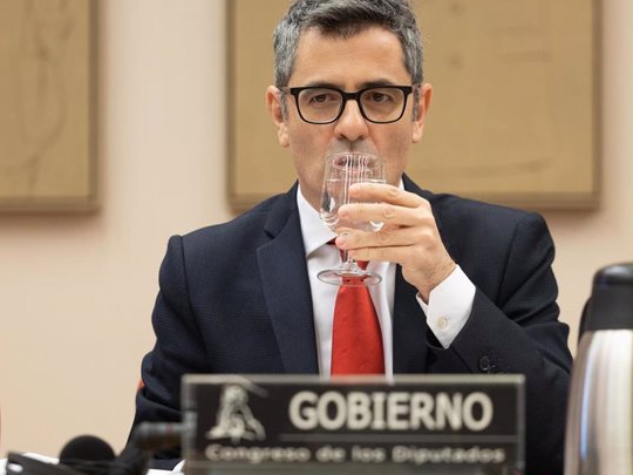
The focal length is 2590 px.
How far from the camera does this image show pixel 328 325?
4.91 meters

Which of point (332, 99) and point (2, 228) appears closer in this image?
point (332, 99)

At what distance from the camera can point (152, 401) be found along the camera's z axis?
4.86m

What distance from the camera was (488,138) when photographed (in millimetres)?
7035

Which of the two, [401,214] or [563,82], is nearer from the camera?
[401,214]

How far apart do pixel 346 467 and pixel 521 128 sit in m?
4.81

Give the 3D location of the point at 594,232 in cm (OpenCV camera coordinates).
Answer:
(76, -1, 705)

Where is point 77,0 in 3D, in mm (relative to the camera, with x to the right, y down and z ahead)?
(-664, -659, 7208)

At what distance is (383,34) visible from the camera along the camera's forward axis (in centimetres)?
488

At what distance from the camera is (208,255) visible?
203 inches

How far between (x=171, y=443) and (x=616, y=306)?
0.47m

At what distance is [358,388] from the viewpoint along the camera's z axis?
2296 mm

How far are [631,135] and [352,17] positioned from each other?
7.55 ft

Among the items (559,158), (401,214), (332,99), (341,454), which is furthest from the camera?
(559,158)

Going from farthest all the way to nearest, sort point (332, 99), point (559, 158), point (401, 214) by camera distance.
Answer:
point (559, 158) → point (332, 99) → point (401, 214)

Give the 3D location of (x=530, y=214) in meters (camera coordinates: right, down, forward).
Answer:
(0.43, -0.05, 5.19)

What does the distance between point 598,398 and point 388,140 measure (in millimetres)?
2226

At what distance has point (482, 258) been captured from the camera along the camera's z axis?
5.00m

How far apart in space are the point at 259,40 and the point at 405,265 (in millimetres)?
3063

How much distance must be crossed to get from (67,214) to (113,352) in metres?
0.41

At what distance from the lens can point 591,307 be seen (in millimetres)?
2695

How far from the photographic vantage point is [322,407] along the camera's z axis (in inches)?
90.5
